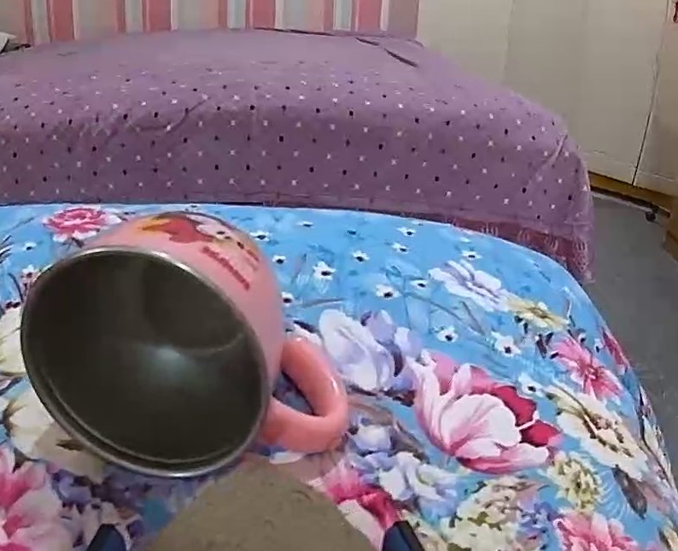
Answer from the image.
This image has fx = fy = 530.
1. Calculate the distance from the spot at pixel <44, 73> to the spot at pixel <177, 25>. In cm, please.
159.3 centimetres
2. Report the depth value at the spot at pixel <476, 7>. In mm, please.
1948 millimetres
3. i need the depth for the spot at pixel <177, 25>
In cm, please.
243.4 centimetres
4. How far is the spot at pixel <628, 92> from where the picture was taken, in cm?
212.7 centimetres
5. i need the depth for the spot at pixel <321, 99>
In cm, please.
81.2 centimetres
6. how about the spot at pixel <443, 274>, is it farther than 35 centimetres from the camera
no
